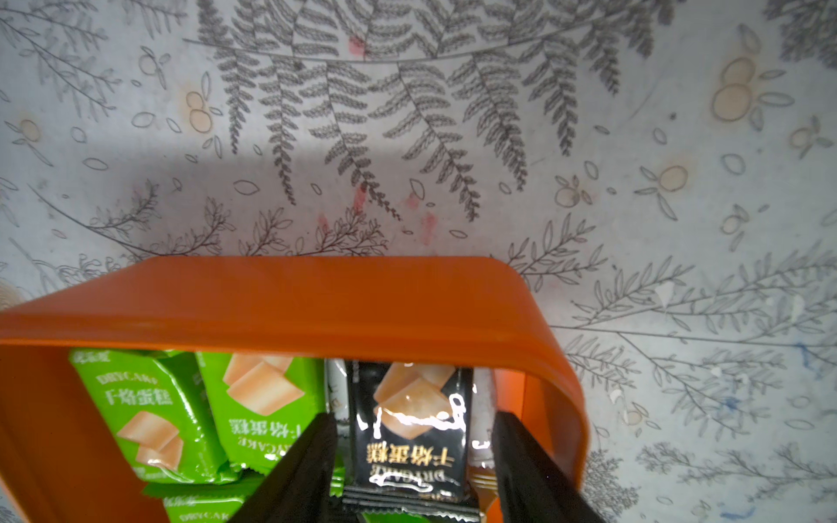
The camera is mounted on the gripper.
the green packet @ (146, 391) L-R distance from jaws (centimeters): 10 to the left
